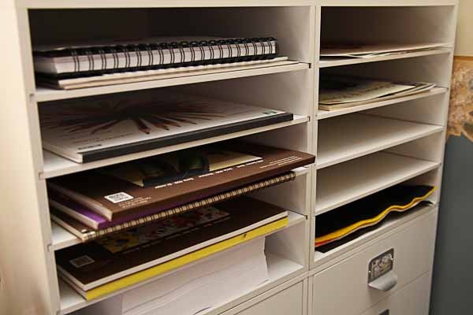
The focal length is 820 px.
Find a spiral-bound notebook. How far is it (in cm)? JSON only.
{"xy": [145, 58], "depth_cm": 102.6}
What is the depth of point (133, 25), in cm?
140.3
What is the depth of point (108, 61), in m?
0.99
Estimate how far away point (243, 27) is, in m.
1.27
